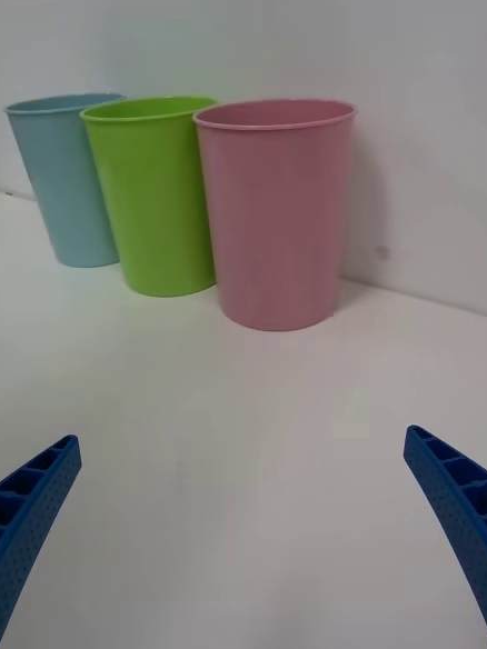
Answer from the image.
(1) Assess if the spot at (116, 115) is at a larger distance from the camera than the spot at (221, 168).
Solution: Yes.
(2) Between the spot at (8, 149) and the spot at (116, 115), what's the distance?
Solution: Around 478 millimeters.
(3) distance camera the spot at (299, 461)
Solution: Around 351 millimeters.
(4) How far away from the viewer does the spot at (176, 236) sit?
Solution: Around 532 millimeters.
(5) the spot at (309, 26) further from lens than the spot at (305, 526)
Solution: Yes.
(6) Tell me the distance from the camera to the spot at (8, 149).
Solution: Around 897 millimeters.
